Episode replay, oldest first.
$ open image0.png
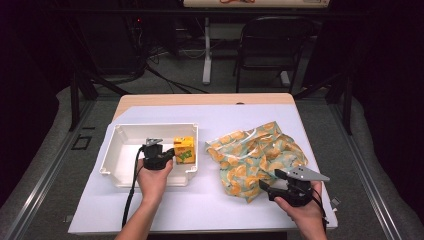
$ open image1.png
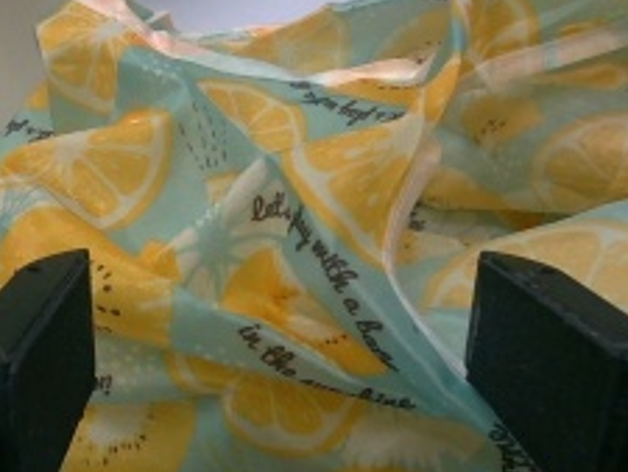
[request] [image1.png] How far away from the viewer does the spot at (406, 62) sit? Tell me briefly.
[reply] Depth: 0.200 metres.
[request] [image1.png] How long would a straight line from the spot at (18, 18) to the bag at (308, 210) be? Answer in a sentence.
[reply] They're about 0.218 metres apart.
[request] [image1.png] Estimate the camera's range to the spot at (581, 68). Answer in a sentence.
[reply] I'd estimate 0.184 metres.
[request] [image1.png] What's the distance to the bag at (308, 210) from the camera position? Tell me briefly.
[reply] 0.133 metres or so.
